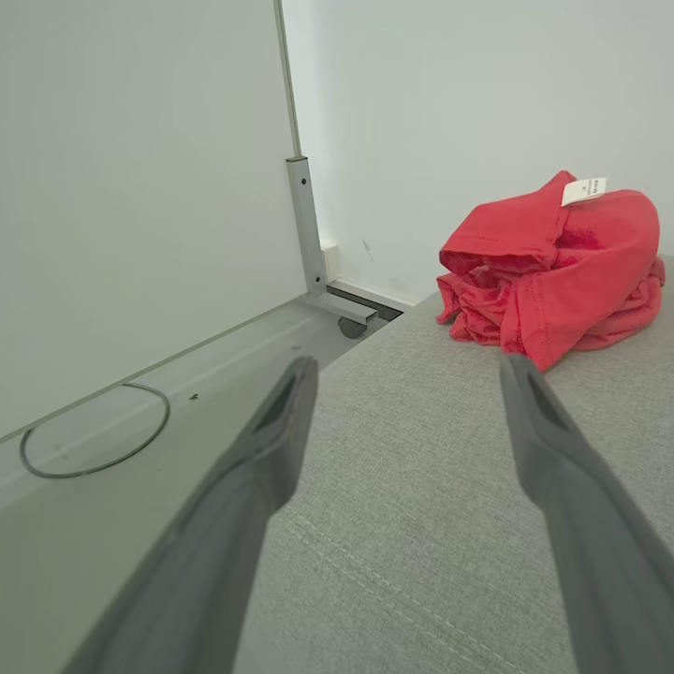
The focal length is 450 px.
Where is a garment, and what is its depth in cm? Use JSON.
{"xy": [550, 284], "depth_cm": 32.7}
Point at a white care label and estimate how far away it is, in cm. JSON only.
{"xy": [579, 190], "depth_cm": 35.0}
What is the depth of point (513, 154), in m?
0.752
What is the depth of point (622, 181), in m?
0.673
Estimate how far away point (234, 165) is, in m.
0.821
